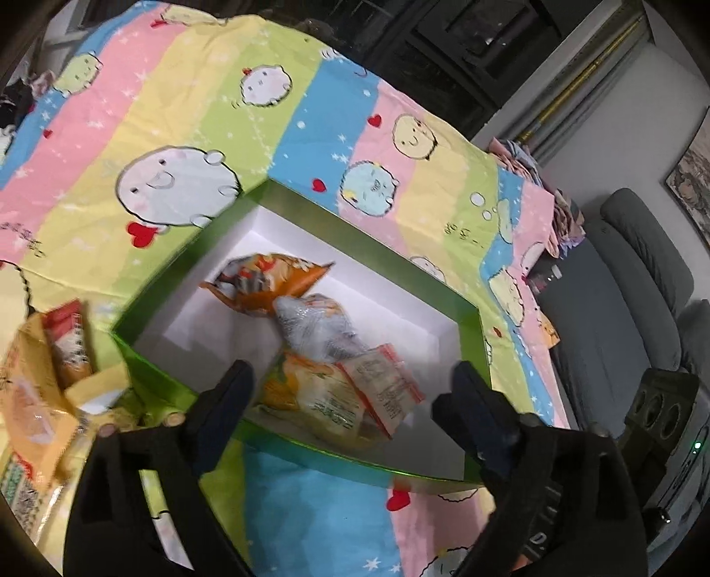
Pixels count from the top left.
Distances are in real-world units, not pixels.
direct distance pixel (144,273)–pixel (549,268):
0.88 metres.
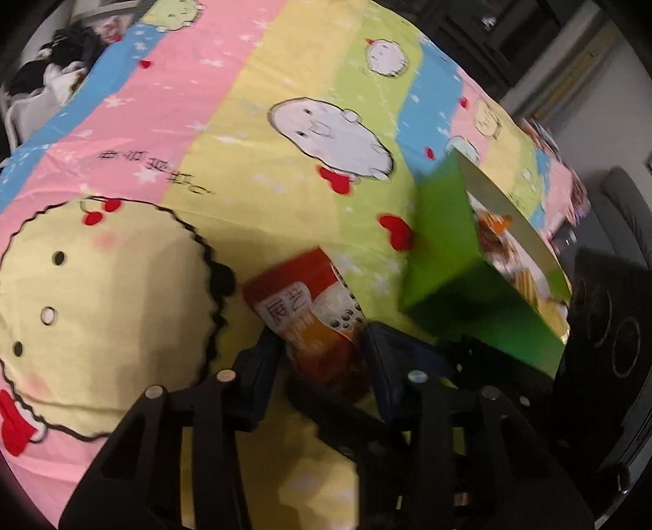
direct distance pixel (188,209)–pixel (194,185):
0.02 metres.
